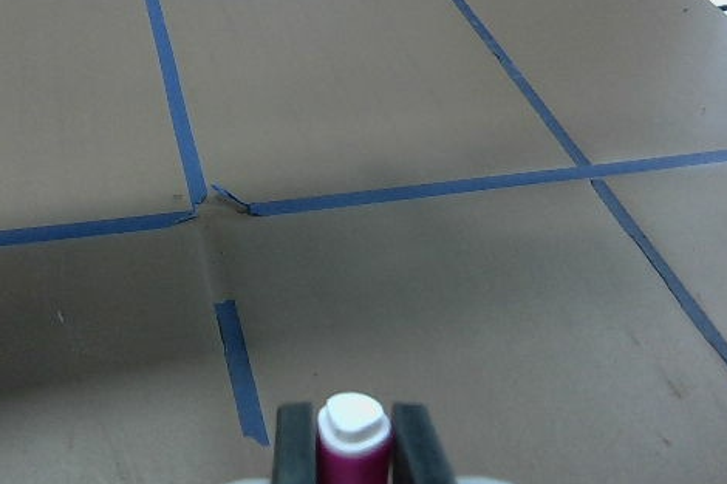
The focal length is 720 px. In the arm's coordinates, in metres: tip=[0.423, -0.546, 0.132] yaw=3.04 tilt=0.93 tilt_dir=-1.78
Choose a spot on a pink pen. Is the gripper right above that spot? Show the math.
Pink pen: pixel (353, 426)
Where the gripper would land: (354, 453)
Offset right in the image ≈ -0.005 m
Offset up in the image ≈ -0.008 m, ignoring height (the point only appears above the landing spot because of the viewpoint)
Image right, in the arm's axes = (cos(yaw), sin(yaw)) = (cos(3.04), sin(3.04)) = (-0.995, 0.101)
Image up, in the arm's axes = (-sin(yaw), cos(yaw)) = (-0.101, -0.995)
Move = offset right * image right + offset up * image up = -0.005 * (-0.995, 0.101) + (-0.008) * (-0.101, -0.995) = (0.006, 0.007) m
New position = tip + move = (0.423, -0.546) + (0.006, 0.007) = (0.429, -0.539) m
Distance to move = sqrt(0.006^2 + 0.007^2) = 0.009 m
Lined up (within 0.02 m)? 0.009 < 0.02, so yes
